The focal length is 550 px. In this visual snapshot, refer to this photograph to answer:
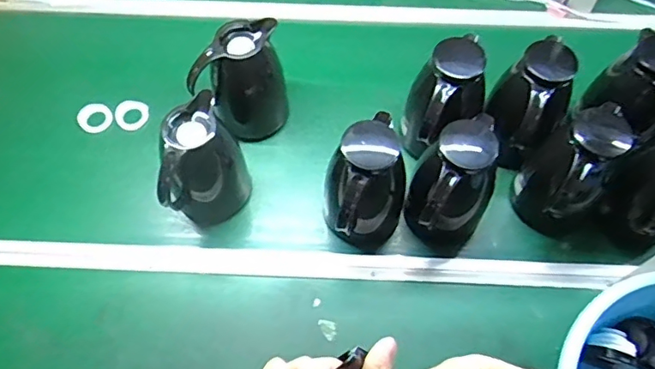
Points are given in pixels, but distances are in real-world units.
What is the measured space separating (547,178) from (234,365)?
0.58 meters

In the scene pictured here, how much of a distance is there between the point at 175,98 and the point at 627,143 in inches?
30.45

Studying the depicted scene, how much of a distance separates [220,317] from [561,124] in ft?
1.99

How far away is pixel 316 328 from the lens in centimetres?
84.0

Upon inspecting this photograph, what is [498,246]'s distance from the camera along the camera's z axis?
93.3 cm

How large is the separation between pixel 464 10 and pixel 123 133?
0.74 metres

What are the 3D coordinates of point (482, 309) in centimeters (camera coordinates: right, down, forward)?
(24.4, 19.7, 86.5)

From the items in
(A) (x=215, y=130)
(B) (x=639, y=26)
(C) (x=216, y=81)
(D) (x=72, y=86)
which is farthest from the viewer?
(B) (x=639, y=26)

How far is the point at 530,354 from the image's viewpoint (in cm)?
84.9

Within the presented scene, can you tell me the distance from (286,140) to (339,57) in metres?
0.22

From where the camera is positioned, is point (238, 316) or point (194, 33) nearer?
point (238, 316)

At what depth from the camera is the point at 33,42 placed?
1.09 m

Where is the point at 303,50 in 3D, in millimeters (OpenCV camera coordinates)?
(-48, -264, 1077)

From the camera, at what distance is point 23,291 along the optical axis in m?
0.87

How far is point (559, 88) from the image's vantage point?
823 millimetres

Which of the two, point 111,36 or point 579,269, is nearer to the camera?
point 579,269

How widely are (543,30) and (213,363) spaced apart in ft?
3.05

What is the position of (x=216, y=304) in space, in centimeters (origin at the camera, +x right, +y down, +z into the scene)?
(-17.3, 18.6, 85.4)

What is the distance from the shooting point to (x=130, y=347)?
0.83 meters

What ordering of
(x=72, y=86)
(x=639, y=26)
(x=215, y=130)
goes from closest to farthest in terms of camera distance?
(x=215, y=130)
(x=72, y=86)
(x=639, y=26)

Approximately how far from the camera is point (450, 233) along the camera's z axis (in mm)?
906

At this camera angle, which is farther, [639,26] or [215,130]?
[639,26]

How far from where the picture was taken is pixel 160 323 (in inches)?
33.42
